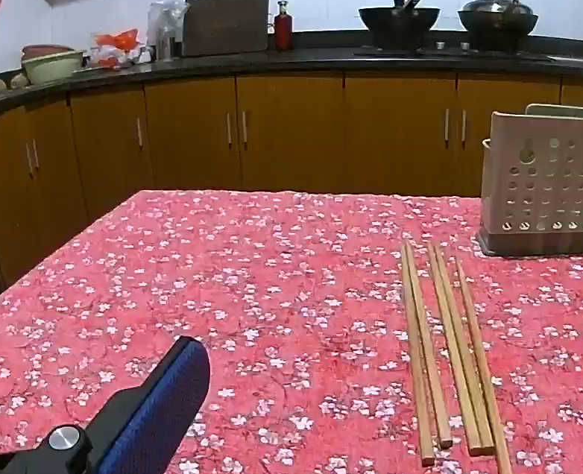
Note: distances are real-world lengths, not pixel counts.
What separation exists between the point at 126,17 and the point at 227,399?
2.322 metres

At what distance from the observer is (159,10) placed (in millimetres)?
1928

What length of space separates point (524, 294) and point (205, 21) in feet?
6.600

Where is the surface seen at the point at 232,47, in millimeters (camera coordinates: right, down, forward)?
(-302, -850, 1978)

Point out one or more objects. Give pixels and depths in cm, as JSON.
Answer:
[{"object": "beige perforated utensil holder", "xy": [546, 184], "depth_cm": 38.5}, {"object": "red floral tablecloth", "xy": [252, 317], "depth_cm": 36.4}, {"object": "black counter", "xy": [326, 61], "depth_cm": 145.2}]

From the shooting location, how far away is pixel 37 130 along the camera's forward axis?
1.534m

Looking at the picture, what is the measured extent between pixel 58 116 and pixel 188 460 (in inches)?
69.70

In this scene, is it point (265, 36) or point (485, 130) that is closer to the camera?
point (485, 130)

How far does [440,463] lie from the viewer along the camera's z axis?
0.215m

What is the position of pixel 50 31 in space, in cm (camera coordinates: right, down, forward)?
(-144.6, -109.3, 218.0)

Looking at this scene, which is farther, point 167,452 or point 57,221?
point 57,221

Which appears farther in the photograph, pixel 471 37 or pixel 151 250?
pixel 471 37

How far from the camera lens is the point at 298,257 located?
453 millimetres

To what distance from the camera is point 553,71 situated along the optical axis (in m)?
1.302

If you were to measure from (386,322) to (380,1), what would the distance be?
6.147 feet

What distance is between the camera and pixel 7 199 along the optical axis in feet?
4.593

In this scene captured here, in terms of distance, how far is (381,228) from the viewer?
0.503 metres

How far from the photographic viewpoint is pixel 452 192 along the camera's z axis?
1.552 metres
